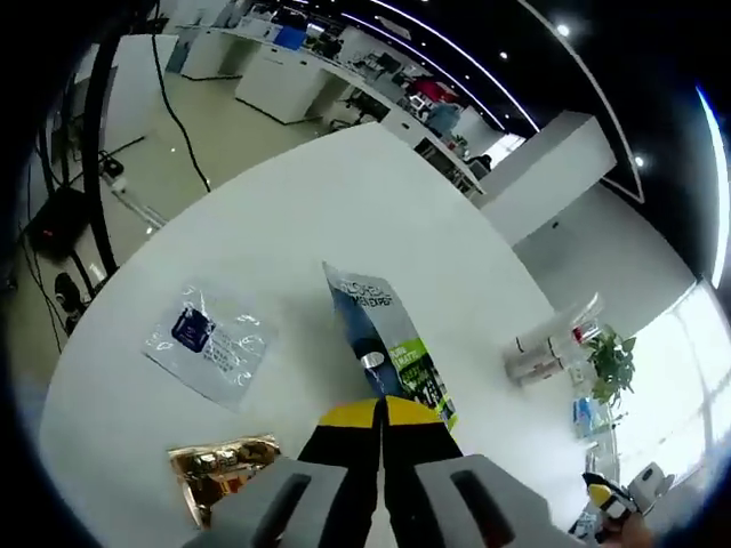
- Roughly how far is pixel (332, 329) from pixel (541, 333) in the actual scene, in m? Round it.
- 0.30 metres
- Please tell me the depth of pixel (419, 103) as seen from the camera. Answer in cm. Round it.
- 338 centimetres
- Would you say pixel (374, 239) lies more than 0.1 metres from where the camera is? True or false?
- true
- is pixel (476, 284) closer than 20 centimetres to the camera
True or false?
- false
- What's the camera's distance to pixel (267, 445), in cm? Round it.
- 10 centimetres
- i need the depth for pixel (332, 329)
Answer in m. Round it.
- 0.17 metres
